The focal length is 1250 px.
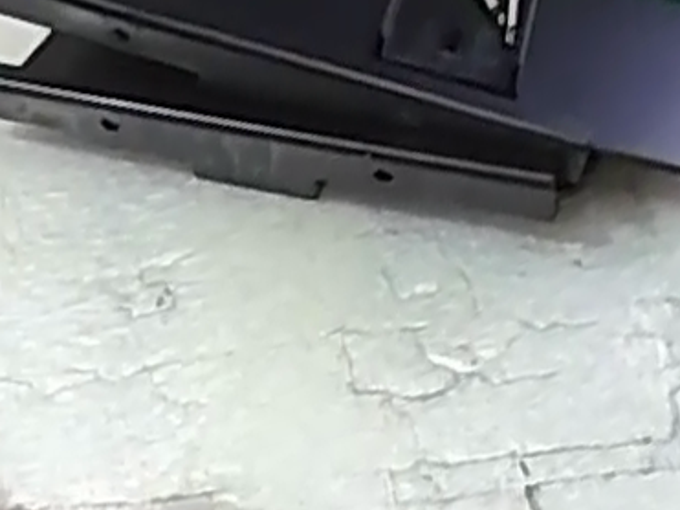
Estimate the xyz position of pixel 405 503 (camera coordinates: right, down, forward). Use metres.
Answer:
(0.015, 0.055, 0.282)

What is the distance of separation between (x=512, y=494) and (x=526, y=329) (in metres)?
0.05

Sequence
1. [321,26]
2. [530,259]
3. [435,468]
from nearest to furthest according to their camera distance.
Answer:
[435,468], [530,259], [321,26]

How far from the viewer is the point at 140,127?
0.35m

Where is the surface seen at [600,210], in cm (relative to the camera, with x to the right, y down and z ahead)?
(6.9, -1.2, 33.2)

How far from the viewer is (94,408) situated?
0.30 metres

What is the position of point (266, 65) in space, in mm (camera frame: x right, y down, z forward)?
(-18, -47, 310)

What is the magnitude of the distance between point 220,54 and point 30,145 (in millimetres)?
81

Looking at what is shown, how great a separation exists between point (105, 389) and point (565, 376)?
11.2cm

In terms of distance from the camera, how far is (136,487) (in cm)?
29.1

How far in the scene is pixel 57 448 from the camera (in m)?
0.30

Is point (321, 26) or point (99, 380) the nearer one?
point (99, 380)

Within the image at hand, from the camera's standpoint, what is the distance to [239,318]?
1.047 ft

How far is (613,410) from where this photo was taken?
0.960 ft

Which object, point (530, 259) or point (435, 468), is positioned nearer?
point (435, 468)

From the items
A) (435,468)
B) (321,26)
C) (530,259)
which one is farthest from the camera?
(321,26)

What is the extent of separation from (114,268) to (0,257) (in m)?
0.03

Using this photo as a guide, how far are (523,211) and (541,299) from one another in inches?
0.92

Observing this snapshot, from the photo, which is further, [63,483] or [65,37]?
[65,37]

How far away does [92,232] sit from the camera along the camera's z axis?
342 millimetres

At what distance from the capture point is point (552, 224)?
0.33 m

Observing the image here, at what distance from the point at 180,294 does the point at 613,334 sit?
0.11m

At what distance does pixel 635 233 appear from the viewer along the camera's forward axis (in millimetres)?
327
